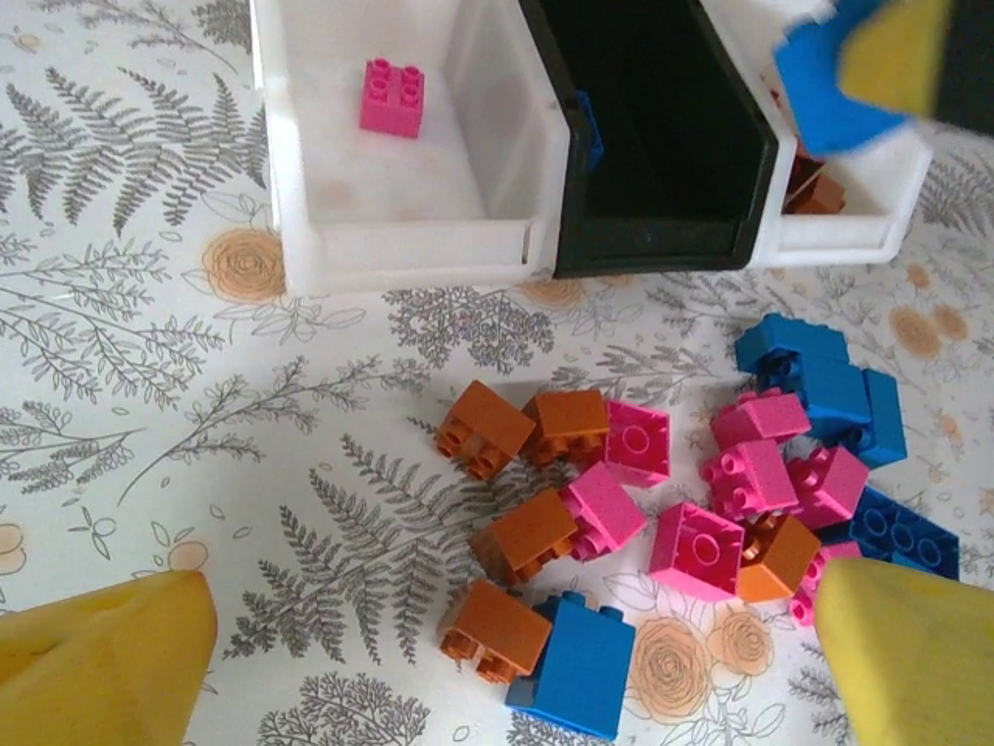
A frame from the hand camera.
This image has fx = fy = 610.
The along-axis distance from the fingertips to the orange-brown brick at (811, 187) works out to 32.6 cm.
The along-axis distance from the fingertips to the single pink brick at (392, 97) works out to 27.9 cm.
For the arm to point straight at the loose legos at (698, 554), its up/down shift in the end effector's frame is 11.2 cm down.
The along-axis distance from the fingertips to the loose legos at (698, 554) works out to 13.2 cm.
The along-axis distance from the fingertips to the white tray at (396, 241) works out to 18.2 cm.
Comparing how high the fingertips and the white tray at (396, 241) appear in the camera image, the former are lower.
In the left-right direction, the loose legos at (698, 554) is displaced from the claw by 8.3 cm right.
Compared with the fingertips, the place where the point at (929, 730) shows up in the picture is lower.
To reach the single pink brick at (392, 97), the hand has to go left.
